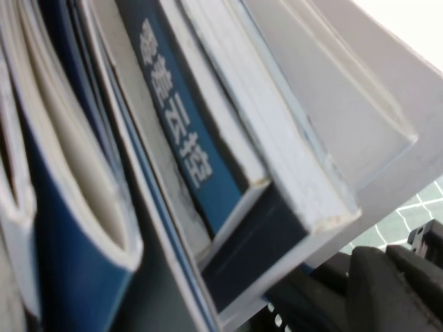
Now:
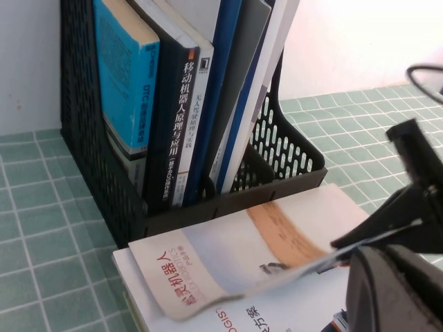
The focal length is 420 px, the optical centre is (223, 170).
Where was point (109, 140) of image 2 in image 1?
out of view
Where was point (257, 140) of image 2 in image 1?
hidden
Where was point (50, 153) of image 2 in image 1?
out of view
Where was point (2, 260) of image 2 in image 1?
out of view
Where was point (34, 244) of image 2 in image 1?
out of view
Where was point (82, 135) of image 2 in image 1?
out of view
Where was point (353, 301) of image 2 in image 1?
on the gripper
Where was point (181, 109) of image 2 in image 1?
out of view
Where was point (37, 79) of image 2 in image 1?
out of view
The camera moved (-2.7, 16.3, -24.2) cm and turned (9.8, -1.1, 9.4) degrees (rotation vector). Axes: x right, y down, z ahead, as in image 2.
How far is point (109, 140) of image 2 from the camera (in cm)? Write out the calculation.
Match in image 1: out of view, so can't triangulate
Estimated depth ≈ 44.1 cm
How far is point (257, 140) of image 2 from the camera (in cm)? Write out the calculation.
Match in image 1: hidden, so can't triangulate
Estimated depth ≈ 63.5 cm
